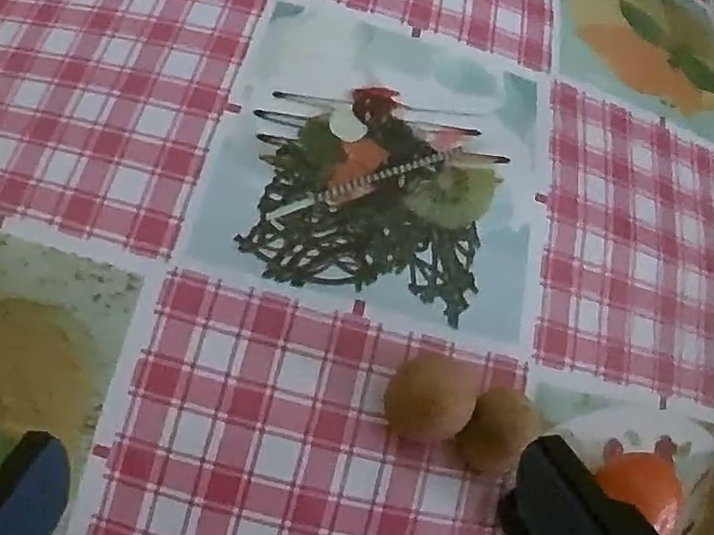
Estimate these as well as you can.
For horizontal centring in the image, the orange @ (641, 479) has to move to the left.
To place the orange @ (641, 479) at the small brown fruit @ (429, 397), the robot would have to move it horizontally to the left in the image.
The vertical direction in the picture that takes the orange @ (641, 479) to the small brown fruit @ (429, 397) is up.
